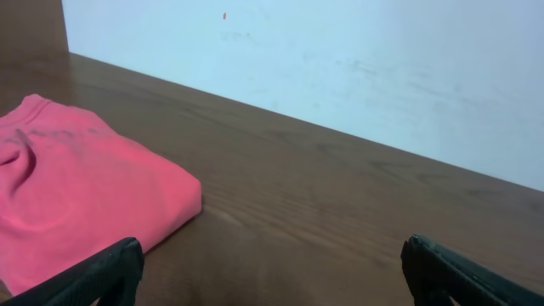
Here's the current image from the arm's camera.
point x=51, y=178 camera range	24 centimetres.
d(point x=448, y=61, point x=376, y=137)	20 centimetres.
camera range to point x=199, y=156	42 centimetres.
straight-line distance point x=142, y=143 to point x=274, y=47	31 centimetres.
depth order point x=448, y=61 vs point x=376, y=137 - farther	Point x=376, y=137.
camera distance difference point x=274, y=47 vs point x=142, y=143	14 centimetres.
